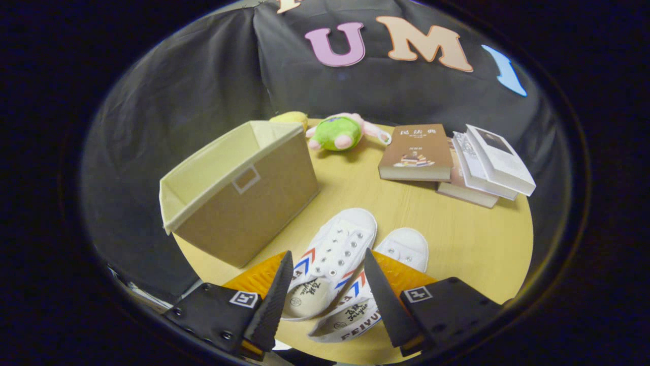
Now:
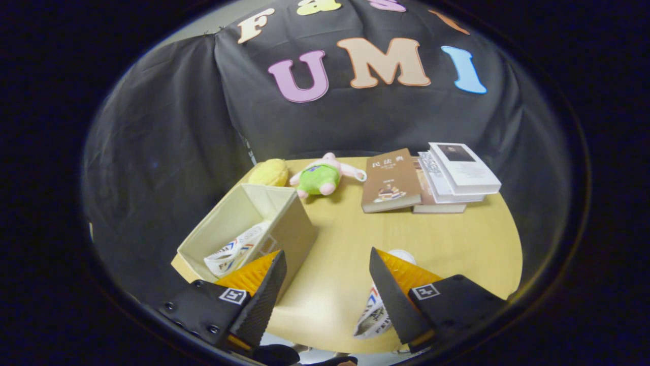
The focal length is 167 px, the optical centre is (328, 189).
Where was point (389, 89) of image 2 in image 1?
[429, 67]
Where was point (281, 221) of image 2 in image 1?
[272, 154]
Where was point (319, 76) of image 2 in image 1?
[356, 44]
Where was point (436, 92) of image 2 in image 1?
[478, 80]
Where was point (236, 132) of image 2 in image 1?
[264, 89]
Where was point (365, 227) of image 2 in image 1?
[377, 194]
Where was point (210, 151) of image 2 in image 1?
[233, 104]
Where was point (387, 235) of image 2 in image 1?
[401, 210]
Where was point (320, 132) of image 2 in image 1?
[351, 97]
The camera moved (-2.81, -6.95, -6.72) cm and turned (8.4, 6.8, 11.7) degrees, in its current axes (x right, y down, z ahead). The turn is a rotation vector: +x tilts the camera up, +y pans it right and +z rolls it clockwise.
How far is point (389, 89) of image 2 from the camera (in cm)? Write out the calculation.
Match in image 1: (429, 67)
Lens distortion: too large to triangulate
Estimated depth ≈ 56.9 cm
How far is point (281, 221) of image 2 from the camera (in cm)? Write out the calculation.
Match in image 1: (272, 154)
Lens distortion: too large to triangulate
Estimated depth ≈ 28.4 cm
